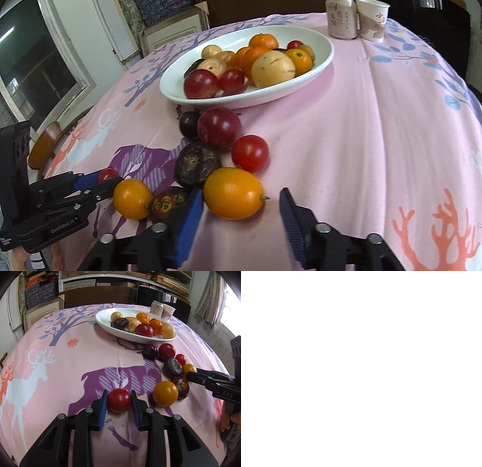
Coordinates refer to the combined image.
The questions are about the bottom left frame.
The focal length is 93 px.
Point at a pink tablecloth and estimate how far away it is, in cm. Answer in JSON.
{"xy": [60, 364], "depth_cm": 15.3}
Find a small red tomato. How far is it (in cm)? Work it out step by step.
Location: (118, 400)
Edge pixels: (119, 387), (119, 413)
Span in the image = 413 - 387 = 26 px
Real span ≈ 3.1 cm
Distance = focal length * real span / span in the image = 93 * 3.1 / 26 = 11.1 cm
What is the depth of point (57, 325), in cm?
26.3
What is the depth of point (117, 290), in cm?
78.9
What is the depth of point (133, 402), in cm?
9.7
